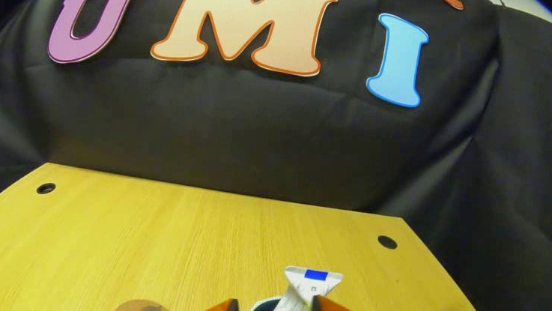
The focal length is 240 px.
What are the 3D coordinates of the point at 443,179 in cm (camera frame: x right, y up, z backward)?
(56.1, -6.3, -66.4)

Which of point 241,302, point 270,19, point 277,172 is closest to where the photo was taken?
point 241,302

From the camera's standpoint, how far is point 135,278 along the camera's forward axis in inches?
10.49

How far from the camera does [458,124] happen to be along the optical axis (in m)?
0.614

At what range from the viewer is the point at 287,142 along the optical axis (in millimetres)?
579

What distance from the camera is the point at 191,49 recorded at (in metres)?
0.459

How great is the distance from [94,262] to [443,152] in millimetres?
939

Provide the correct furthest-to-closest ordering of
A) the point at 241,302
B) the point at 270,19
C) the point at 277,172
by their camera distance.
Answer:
the point at 277,172 → the point at 270,19 → the point at 241,302

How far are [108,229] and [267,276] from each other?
0.314 metres

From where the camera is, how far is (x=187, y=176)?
58.3 cm

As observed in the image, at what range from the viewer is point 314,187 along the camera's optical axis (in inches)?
25.02

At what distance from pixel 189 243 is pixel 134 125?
349 millimetres

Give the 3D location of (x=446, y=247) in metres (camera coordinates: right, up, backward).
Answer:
(0.601, -0.331, -0.624)

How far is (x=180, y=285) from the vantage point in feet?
0.925

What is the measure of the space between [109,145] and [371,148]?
685mm

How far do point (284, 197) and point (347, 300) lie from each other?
0.367 m

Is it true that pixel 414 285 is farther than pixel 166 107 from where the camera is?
No

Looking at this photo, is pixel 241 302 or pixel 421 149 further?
pixel 421 149

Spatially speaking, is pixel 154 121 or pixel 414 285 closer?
pixel 414 285

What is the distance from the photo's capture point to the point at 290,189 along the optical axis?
631 mm

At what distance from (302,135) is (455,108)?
0.514m

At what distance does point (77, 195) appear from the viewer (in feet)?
1.364

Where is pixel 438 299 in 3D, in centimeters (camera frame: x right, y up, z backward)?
(33.0, -30.2, -31.0)
